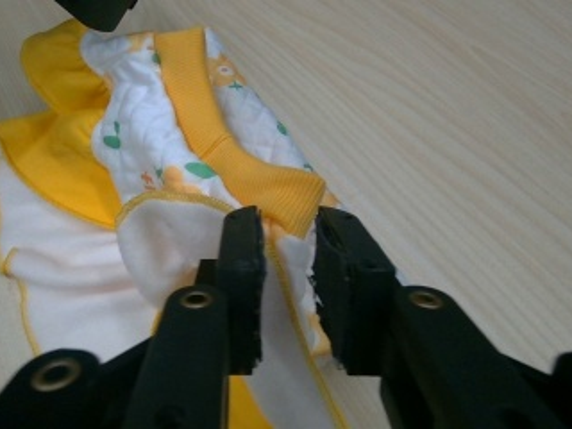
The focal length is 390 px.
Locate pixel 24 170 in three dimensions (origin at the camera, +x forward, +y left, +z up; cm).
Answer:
(21.3, 15.2, 2.6)

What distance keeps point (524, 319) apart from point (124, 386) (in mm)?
206

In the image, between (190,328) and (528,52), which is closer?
(190,328)

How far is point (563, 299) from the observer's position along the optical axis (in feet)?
0.687

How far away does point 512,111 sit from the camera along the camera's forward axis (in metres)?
0.263

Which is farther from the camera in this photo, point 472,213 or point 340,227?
point 472,213

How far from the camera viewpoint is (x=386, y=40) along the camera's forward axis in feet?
0.941

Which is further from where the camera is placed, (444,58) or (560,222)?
(444,58)

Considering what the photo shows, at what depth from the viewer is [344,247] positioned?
0.264ft

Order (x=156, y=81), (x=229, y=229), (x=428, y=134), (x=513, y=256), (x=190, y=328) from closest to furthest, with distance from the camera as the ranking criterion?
(x=190, y=328) < (x=229, y=229) < (x=156, y=81) < (x=513, y=256) < (x=428, y=134)

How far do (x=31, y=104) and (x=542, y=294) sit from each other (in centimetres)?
32.4

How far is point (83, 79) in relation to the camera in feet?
0.607

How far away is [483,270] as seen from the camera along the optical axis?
0.214 metres

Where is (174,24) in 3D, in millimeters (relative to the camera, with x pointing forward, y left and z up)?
(284, 84, 143)

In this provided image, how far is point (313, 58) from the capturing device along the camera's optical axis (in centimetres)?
27.6

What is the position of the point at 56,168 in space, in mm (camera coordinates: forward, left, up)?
(212, 132, 26)

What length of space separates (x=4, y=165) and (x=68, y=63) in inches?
3.19

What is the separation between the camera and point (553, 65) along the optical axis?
0.931 ft

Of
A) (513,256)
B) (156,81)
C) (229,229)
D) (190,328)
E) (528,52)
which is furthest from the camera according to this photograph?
(528,52)

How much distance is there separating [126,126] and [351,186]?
0.428 feet

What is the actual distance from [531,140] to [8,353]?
0.319 m

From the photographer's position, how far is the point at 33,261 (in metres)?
0.193

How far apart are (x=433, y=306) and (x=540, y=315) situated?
173 mm
